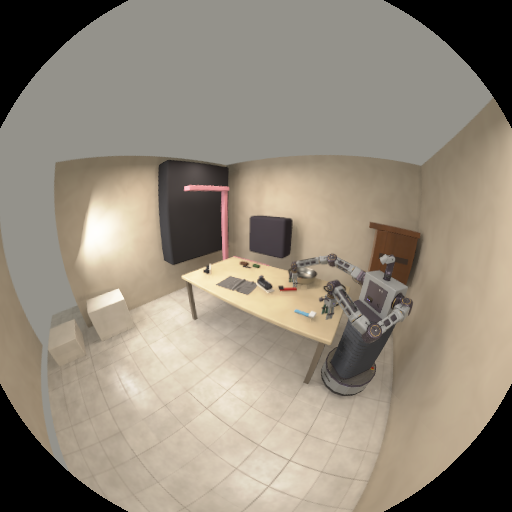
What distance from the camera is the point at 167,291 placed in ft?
10.014

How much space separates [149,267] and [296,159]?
3241 mm

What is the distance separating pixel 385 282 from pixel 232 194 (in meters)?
3.474

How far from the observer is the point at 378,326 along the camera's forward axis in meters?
0.754

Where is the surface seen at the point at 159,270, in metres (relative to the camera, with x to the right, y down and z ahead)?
(-1.787, 0.269, 2.842)

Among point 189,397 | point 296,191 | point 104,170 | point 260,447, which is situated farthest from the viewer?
point 296,191

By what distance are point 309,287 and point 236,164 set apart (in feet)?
9.874

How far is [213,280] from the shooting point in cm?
213.1

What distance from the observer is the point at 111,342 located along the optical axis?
1622 mm

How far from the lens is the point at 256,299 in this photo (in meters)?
1.745

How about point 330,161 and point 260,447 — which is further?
point 330,161

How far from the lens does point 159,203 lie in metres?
2.501

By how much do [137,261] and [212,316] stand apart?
1.584m

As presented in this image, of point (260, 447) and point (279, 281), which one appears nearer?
point (260, 447)

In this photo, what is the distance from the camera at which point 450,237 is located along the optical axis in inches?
32.41

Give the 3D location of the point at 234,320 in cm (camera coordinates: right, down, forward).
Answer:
(-32.9, 98.6, 249.5)

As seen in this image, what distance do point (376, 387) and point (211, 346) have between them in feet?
6.821

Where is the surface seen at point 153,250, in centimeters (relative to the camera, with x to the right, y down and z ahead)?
(-181.1, -9.7, 267.5)

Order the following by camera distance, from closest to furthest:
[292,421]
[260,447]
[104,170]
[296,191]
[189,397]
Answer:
[260,447] < [292,421] < [189,397] < [104,170] < [296,191]

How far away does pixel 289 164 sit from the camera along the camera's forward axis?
2.774 meters

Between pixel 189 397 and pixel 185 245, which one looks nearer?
pixel 189 397

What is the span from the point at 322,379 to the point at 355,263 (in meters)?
1.901

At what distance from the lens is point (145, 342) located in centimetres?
181.3
